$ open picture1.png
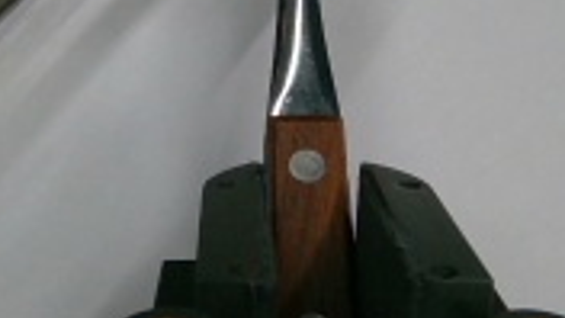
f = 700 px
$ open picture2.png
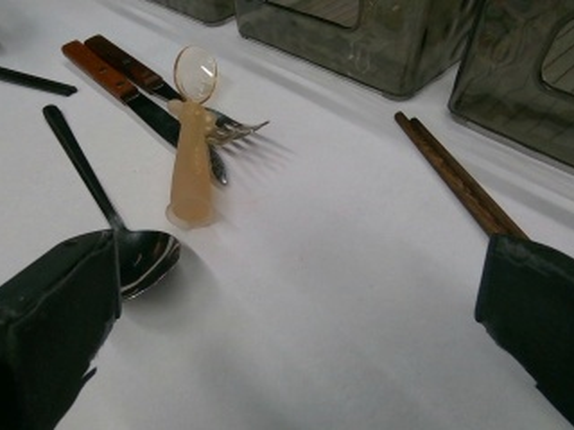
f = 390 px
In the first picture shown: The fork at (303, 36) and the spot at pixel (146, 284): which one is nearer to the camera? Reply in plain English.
Of the spot at pixel (146, 284) and the fork at (303, 36), the one nearer the lens is the fork at (303, 36).

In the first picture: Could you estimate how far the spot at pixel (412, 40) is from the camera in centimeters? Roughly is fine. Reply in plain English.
The distance between the lens and the spot at pixel (412, 40) is 17 cm.

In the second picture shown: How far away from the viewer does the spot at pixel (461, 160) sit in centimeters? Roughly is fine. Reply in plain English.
Looking through the camera, the spot at pixel (461, 160) is about 19 cm away.

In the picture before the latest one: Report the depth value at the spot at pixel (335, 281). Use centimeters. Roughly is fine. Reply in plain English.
Relative to the camera, the spot at pixel (335, 281) sits at a depth of 9 cm.

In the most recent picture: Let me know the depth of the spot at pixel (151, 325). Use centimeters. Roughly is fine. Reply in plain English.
Looking through the camera, the spot at pixel (151, 325) is about 14 cm away.

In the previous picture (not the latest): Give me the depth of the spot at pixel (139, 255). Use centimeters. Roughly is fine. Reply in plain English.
The distance between the lens and the spot at pixel (139, 255) is 14 cm.

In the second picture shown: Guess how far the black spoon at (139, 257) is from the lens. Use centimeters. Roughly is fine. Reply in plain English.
The z-distance from the camera to the black spoon at (139, 257) is 15 cm.

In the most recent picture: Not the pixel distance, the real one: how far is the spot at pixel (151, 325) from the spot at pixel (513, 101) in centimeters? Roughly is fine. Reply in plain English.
From the spot at pixel (151, 325) to the spot at pixel (513, 101) it is 18 cm.

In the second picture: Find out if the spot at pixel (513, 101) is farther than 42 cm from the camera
No

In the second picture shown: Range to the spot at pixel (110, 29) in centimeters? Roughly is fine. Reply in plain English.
The spot at pixel (110, 29) has a depth from the camera of 32 cm.

